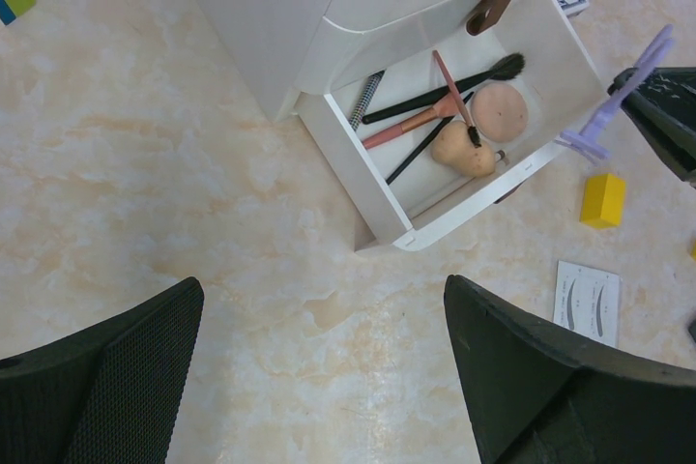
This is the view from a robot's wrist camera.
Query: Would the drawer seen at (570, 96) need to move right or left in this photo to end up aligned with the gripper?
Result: left
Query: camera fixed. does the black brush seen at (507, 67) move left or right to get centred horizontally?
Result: left
